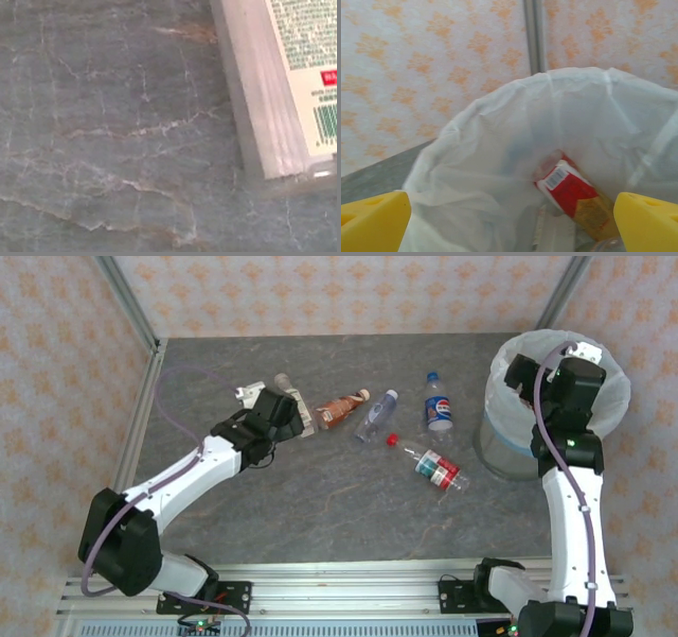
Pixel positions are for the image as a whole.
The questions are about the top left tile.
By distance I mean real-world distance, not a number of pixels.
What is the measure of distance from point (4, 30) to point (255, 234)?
0.155 meters

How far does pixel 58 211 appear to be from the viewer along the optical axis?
0.237 m

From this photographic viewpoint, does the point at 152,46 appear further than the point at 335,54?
Yes

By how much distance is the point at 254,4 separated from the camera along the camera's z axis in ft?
0.684

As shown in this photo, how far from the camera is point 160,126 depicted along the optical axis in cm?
25.2

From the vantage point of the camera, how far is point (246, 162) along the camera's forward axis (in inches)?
8.98

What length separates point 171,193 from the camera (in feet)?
0.810

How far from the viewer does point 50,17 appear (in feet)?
0.828

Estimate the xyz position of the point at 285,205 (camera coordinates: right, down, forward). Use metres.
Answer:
(0.056, 0.038, 0.255)

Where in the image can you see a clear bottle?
(290, 8)

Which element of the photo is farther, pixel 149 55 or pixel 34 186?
pixel 149 55

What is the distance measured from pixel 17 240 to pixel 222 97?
0.117 meters

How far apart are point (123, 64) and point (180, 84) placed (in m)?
0.030

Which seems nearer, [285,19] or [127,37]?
[285,19]

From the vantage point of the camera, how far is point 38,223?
9.24 inches

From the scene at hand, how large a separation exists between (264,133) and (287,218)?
2.55 inches

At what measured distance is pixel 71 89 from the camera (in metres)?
0.248

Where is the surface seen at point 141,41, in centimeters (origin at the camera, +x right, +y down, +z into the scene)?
(-1.4, -4.3, 25.8)
